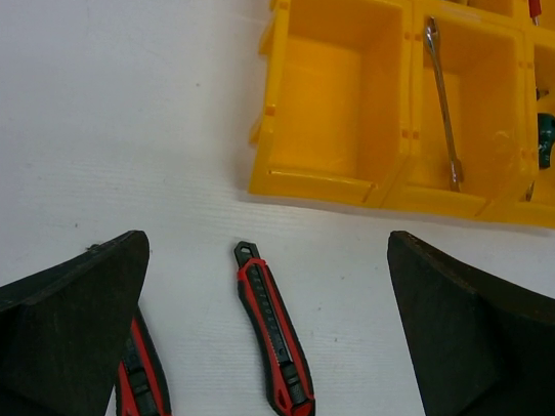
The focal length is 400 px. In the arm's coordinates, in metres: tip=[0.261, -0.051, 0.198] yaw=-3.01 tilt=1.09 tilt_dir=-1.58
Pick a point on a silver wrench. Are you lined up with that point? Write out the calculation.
Silver wrench: at (433, 38)
Spot straight below the gripper: (212, 256)
Gap right in the image ≈ 0.190 m
Gap up in the image ≈ 0.198 m
Image right, in the arm's axes = (cos(yaw), sin(yaw)) = (cos(-3.01), sin(-3.01)) = (-0.991, -0.131)
Image up, in the arm's axes = (-sin(yaw), cos(yaw)) = (0.131, -0.991)
Move = gap right × image right + gap up × image up = 0.190 × (-0.991, -0.131) + 0.198 × (0.131, -0.991) = (-0.162, -0.221) m
Target = tip + move = (0.261, -0.051) + (-0.162, -0.221) = (0.099, -0.272) m
Distance to move = √((-0.162)² + (-0.221)²) = 0.274 m
Lined up (within 0.02 m)? 0.274 ≥ 0.02, so no
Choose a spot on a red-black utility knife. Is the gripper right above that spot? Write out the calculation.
Red-black utility knife: at (290, 388)
Spot straight below the gripper: (212, 256)
Gap right in the image ≈ 0.065 m
Gap up in the image ≈ -0.109 m
Image right, in the arm's axes = (cos(yaw), sin(yaw)) = (cos(-3.01), sin(-3.01)) = (-0.991, -0.131)
Image up, in the arm's axes = (-sin(yaw), cos(yaw)) = (0.131, -0.991)
Move = gap right × image right + gap up × image up = 0.065 × (-0.991, -0.131) + (-0.109) × (0.131, -0.991) = (-0.079, 0.100) m
Target = tip + move = (0.261, -0.051) + (-0.079, 0.100) = (0.182, 0.049) m
Distance to move = √((-0.079)² + 0.100²) = 0.127 m
Lined up (within 0.02 m)? 0.127 ≥ 0.02, so no
